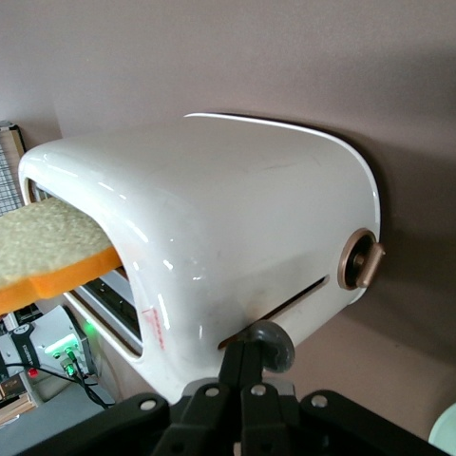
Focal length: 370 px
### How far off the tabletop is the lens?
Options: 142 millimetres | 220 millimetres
220 millimetres

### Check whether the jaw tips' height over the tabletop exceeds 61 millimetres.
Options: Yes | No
Yes

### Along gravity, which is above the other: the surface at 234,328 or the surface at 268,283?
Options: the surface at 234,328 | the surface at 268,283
the surface at 234,328

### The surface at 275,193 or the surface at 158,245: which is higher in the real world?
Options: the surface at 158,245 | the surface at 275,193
the surface at 158,245

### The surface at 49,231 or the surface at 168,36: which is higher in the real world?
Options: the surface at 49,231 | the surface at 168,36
the surface at 49,231

